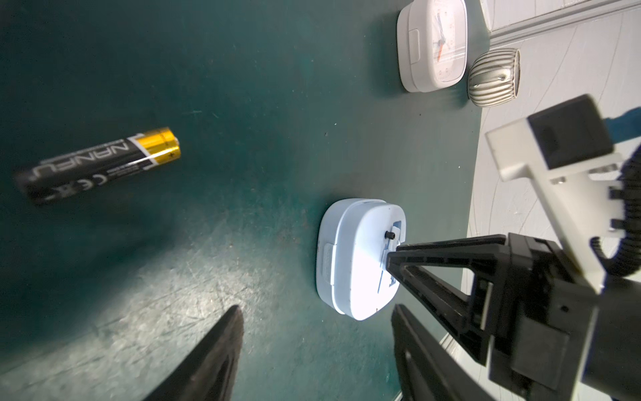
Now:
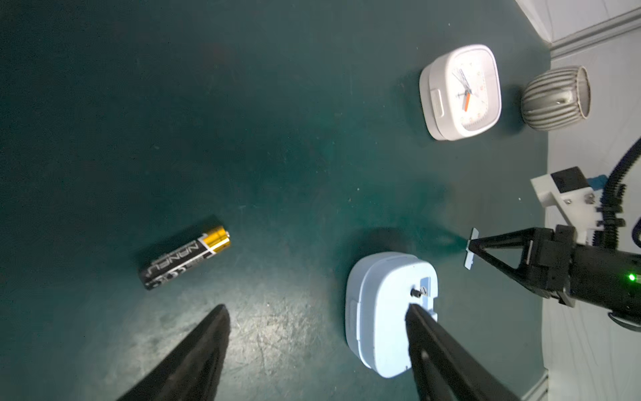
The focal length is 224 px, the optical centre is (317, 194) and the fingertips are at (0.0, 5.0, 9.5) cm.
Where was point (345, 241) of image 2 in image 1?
[318, 181]
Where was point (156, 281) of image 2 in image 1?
[51, 190]
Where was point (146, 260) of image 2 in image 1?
[30, 158]
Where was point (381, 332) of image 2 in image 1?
[357, 275]
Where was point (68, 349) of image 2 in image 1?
out of view
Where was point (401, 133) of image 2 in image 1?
[376, 77]
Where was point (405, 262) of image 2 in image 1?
[381, 204]
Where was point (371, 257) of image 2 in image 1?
[346, 201]
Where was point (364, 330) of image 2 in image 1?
[339, 274]
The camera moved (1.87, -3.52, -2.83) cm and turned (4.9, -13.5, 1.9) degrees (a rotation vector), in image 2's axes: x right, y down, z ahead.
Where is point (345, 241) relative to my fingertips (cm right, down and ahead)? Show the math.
Same point in image 1: (318, 181)
Lens distortion: small, but non-square pixels can throw off triangulation
Depth by eye ≈ 20.3 cm
Right of the camera ≈ 2.5 cm
Down from the camera ≈ 4.0 cm
From the fingertips = (right, down, depth) - fingertips = (2.5, 4.0, 20.3) - (0.0, 5.0, 9.5) = (2.5, -1.0, 10.8) cm
Would closing now pinch that exact spot? no
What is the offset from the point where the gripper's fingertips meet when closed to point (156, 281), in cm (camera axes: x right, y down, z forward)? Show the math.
Same point in image 1: (51, 190)
Lens distortion: small, but non-square pixels can throw off triangulation
Depth by eye ≈ 12.6 cm
Right of the camera ≈ -9.1 cm
Down from the camera ≈ 4.6 cm
From the fingertips = (right, down, depth) - fingertips = (-9.1, 4.6, 12.6) - (0.0, 5.0, 9.5) = (-9.1, -0.4, 3.1) cm
Would closing now pinch that exact spot? no
